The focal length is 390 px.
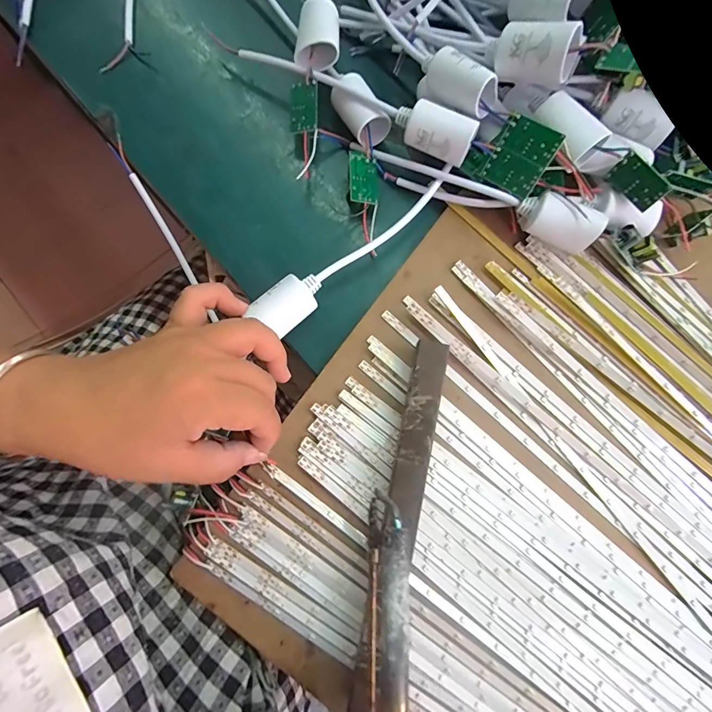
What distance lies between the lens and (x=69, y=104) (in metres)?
1.302

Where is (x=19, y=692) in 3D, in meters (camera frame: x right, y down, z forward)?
(-0.125, 0.125, 0.145)

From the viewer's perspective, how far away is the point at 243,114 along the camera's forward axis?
0.299 metres

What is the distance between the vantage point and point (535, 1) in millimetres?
252

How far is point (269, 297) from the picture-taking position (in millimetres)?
252

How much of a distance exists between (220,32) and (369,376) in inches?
12.54

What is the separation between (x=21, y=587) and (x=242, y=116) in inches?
12.46

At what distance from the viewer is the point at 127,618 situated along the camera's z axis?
0.189 m

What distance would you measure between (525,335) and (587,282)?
0.207 feet

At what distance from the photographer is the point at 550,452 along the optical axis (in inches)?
10.18

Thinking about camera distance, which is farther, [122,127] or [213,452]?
[122,127]

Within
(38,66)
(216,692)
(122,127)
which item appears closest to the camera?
(216,692)

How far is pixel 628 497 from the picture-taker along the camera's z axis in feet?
0.839

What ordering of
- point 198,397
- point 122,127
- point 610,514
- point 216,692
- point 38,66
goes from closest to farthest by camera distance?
1. point 198,397
2. point 216,692
3. point 610,514
4. point 122,127
5. point 38,66

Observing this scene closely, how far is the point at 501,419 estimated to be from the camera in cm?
26.1

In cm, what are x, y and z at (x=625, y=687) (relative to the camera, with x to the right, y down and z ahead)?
(16.1, 19.9, 23.4)

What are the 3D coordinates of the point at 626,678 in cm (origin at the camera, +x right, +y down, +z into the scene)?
(16.3, 19.4, 23.5)

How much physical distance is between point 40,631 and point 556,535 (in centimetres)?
27.2

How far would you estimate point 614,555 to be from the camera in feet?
0.821

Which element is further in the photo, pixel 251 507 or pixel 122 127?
pixel 122 127

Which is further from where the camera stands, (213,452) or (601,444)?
(601,444)

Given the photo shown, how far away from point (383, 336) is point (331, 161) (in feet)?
0.481

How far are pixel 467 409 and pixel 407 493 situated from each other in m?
0.071
